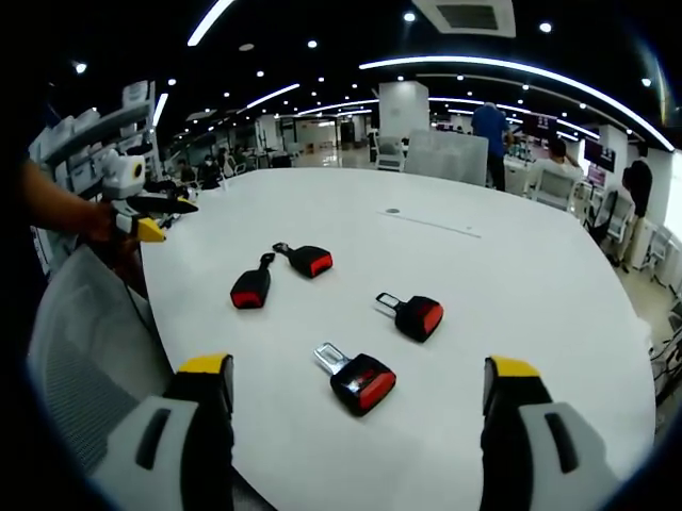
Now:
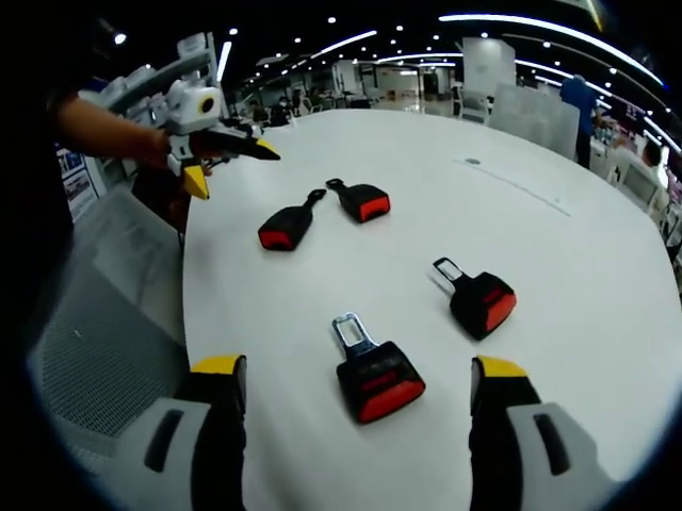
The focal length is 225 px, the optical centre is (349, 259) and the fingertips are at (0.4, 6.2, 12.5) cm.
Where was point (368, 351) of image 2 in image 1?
[347, 363]
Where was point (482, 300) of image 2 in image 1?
[417, 314]
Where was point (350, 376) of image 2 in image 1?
[340, 383]
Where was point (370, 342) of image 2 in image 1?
[346, 357]
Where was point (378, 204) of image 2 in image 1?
[324, 261]
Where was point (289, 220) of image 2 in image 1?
[254, 282]
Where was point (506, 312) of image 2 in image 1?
[438, 319]
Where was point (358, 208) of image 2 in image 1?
[308, 266]
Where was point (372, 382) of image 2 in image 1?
[359, 379]
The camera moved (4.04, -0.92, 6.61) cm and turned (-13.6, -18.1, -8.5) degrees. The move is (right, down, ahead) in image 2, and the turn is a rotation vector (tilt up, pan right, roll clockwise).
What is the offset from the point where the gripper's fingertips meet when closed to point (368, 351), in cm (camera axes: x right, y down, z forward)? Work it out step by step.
Match in image 1: (347, 363)
Lens distortion: too large to triangulate
Depth ~ 14.3 cm
Right of the camera ~ 1.2 cm
Down from the camera ~ 6.2 cm
From the fingertips = (right, down, depth) - fingertips = (1.2, 6.2, 14.3) - (0.4, 6.2, 12.5) = (0.8, 0.0, 1.8) cm
Between the fingers? no
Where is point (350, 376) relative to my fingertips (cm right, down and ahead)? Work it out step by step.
Match in image 1: (340, 383)
Lens distortion: too large to triangulate
Depth ~ 13.1 cm
Right of the camera ~ 0.0 cm
Down from the camera ~ 7.5 cm
From the fingertips = (right, down, depth) - fingertips = (0.0, 7.5, 13.1) - (0.4, 6.2, 12.5) = (-0.4, 1.3, 0.6) cm
Between the fingers? maybe
